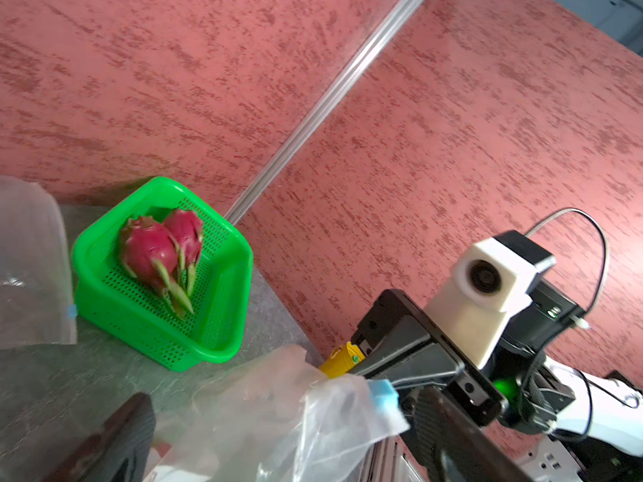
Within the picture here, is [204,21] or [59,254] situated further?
[204,21]

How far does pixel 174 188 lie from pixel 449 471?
0.67 metres

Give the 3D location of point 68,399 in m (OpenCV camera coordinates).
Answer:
(-0.293, 0.172, 0.312)

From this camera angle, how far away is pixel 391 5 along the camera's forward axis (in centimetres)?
77.5

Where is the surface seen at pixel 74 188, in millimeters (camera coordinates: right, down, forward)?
(-443, -88, 479)

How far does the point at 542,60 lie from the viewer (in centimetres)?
73.8

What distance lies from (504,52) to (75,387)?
1024mm

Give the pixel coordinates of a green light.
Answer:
(504, 386)

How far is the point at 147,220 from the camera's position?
1.560ft

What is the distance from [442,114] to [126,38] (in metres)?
0.71

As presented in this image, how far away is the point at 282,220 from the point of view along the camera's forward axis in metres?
0.93

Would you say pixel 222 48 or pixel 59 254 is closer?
pixel 59 254

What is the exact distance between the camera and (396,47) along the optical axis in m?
0.83

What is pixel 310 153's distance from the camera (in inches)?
35.47

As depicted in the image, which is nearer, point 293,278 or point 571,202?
point 571,202

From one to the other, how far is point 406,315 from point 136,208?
0.49m

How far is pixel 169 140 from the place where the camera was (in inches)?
21.85

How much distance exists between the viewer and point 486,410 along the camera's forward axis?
8.25 inches
